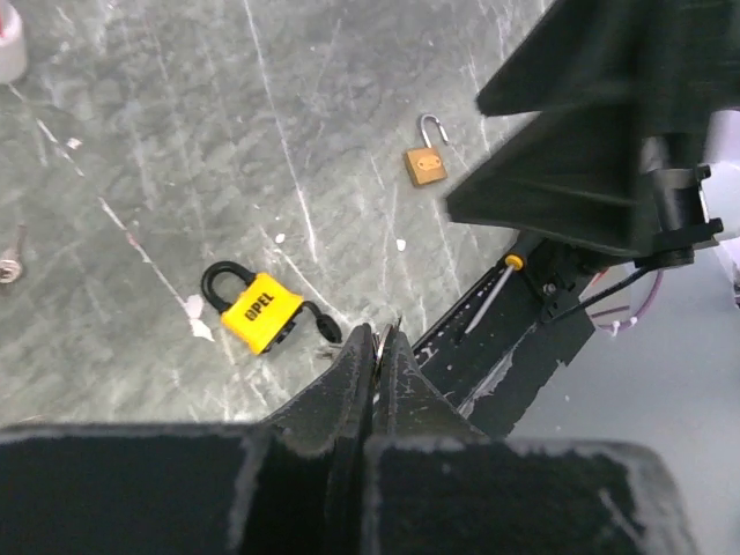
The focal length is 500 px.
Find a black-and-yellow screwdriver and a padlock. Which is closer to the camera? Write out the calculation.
Black-and-yellow screwdriver: at (523, 245), depth ~ 49.1 cm
Padlock: at (260, 315), depth ~ 32.9 cm
Compare the depths: 32.9 < 49.1
Closer to the camera: padlock
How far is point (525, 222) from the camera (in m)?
0.202
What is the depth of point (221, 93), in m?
0.372
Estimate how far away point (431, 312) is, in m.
0.436
